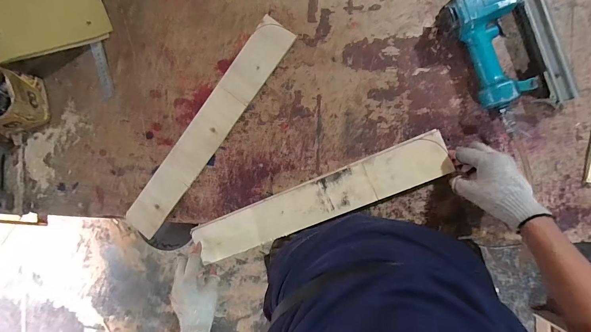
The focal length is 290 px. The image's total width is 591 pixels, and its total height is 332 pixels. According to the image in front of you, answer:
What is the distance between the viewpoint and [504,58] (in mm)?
527

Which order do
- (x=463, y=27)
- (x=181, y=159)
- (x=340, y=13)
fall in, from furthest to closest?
(x=181, y=159) > (x=340, y=13) > (x=463, y=27)

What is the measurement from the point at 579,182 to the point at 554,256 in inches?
8.87

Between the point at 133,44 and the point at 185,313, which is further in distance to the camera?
the point at 133,44

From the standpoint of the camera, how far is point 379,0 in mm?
558

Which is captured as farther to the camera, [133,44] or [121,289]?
[121,289]

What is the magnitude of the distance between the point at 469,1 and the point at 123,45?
0.671m

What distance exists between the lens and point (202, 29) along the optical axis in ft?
2.008

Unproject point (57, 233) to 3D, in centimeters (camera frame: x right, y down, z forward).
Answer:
(-122.0, 34.5, 150.7)

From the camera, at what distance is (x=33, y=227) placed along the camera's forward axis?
152.4 cm

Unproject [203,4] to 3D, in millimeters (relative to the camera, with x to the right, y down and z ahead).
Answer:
(-190, -333, 607)

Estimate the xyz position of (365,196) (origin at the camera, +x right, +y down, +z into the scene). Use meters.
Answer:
(0.133, 0.058, 0.560)

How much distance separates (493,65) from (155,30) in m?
0.656

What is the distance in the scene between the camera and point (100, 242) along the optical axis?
1477 millimetres

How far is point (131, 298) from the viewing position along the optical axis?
1.499 metres

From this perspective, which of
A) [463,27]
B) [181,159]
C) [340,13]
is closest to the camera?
[463,27]

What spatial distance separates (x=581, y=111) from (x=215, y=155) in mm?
678

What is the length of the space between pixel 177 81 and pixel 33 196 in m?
0.457

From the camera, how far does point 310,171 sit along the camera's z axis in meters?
0.595

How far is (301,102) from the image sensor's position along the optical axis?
23.23 inches

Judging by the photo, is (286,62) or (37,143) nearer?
(286,62)

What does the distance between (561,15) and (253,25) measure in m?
0.555

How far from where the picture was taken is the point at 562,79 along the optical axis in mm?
483
